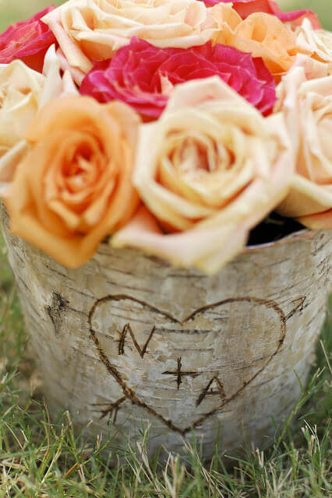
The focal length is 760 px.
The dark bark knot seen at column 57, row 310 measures 1.0 centimeters across.
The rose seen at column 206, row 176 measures 7.6 centimeters across.
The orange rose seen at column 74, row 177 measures 7.0 centimeters across.
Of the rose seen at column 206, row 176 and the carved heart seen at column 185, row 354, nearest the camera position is the rose.
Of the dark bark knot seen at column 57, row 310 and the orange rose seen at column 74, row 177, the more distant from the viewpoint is the dark bark knot.
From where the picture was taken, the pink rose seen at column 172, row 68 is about 37.0 centimeters away.
